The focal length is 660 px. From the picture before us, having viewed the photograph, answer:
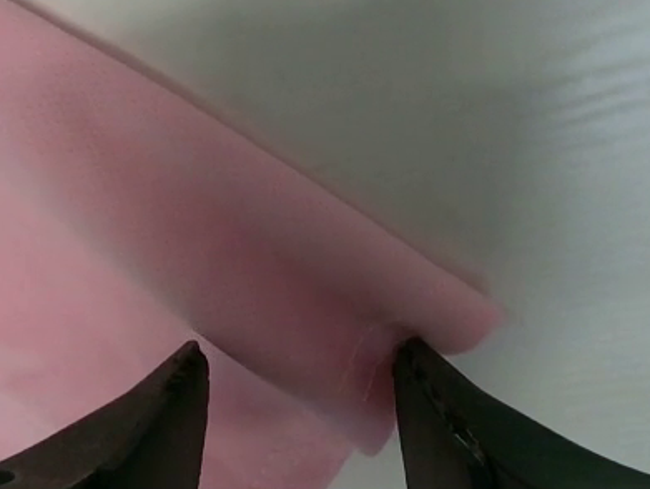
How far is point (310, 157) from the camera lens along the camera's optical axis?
0.13 metres

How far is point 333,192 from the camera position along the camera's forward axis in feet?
0.45

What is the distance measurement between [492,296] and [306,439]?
73mm

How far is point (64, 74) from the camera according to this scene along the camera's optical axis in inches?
5.19

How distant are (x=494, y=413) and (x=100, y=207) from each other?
3.92 inches

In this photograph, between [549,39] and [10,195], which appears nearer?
[549,39]

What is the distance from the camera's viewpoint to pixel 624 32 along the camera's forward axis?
108 millimetres

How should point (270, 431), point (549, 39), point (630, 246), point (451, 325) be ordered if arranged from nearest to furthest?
point (549, 39), point (630, 246), point (451, 325), point (270, 431)

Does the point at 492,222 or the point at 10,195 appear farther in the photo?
the point at 10,195

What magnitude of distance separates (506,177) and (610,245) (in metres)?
0.03

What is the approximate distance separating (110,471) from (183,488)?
0.136 ft

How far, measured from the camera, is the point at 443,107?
0.12 metres

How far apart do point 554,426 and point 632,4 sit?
10.4 centimetres

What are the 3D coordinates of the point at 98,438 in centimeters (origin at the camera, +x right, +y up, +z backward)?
(-3.1, -2.7, -8.9)

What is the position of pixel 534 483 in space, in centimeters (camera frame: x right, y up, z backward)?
(2.2, -2.5, -6.8)

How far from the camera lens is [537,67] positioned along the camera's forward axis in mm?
114

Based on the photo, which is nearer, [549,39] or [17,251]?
[549,39]

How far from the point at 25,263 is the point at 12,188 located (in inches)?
0.91

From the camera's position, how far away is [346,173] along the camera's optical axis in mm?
132

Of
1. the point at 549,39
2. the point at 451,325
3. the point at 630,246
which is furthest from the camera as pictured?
the point at 451,325

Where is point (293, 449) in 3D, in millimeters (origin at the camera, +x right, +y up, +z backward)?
(-9, -59, -188)

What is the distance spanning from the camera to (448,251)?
0.14 metres

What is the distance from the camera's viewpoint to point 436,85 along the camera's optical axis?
0.12 meters
